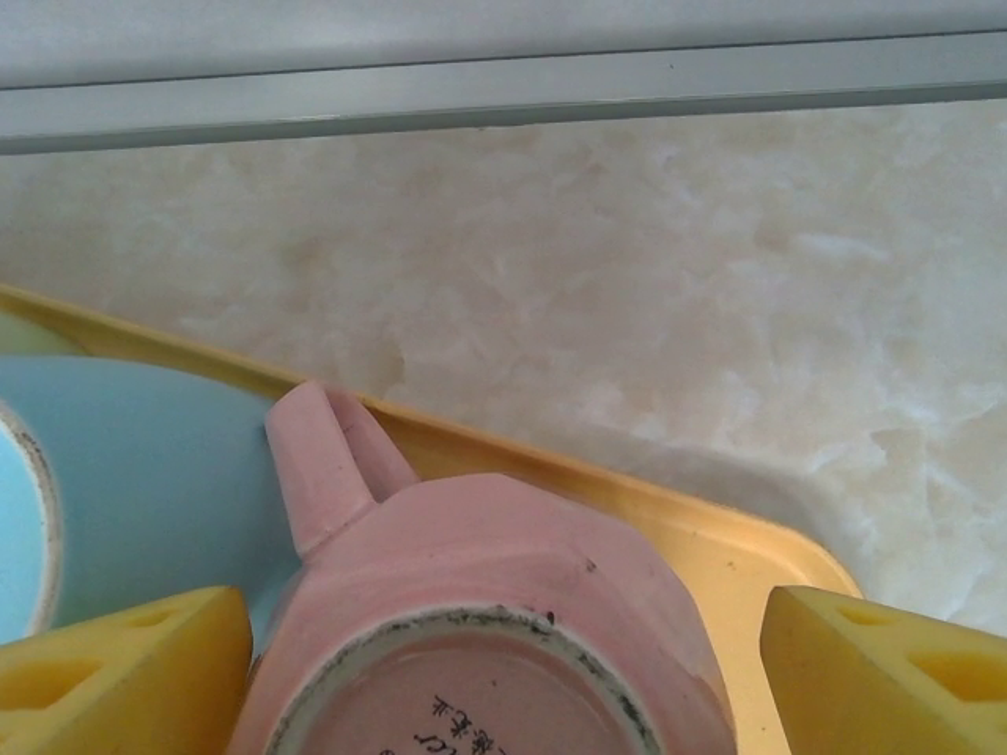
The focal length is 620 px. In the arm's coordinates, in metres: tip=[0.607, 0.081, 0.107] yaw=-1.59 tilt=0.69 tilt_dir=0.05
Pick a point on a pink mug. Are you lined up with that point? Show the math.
Pink mug: at (488, 614)
Spot straight below the gripper: (507, 617)
Offset right in the image ≈ -0.001 m
Offset up in the image ≈ 0.003 m
Image right, in the arm's axes = (cos(yaw), sin(yaw)) = (cos(-1.59), sin(-1.59)) = (-0.019, -1.000)
Image up, in the arm's axes = (-sin(yaw), cos(yaw)) = (1.000, -0.019)
Move = offset right · image right + offset up · image up = -0.001 · (-0.019, -1.000) + 0.003 · (1.000, -0.019) = (0.003, 0.001) m
Goal = tip + move = (0.607, 0.081) + (0.003, 0.001) = (0.610, 0.082) m
Distance to move = √(0.003² + 0.001²) = 0.003 m
Lined up (within 0.02 m)? 0.003 < 0.02, so yes
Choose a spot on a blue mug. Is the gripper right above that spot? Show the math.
Blue mug: at (142, 472)
Spot straight below the gripper: (507, 617)
Offset right in the image ≈ -0.058 m
Offset up in the image ≈ 0.021 m
Image right, in the arm's axes = (cos(yaw), sin(yaw)) = (cos(-1.59), sin(-1.59)) = (-0.019, -1.000)
Image up, in the arm's axes = (-sin(yaw), cos(yaw)) = (1.000, -0.019)
Move = offset right · image right + offset up · image up = -0.058 · (-0.019, -1.000) + 0.021 · (1.000, -0.019) = (0.022, 0.058) m
Goal = tip + move = (0.607, 0.081) + (0.022, 0.058) = (0.629, 0.139) m
Distance to move = √(0.022² + 0.058²) = 0.062 m
Lined up (within 0.02 m)? 0.062 ≥ 0.02, so no
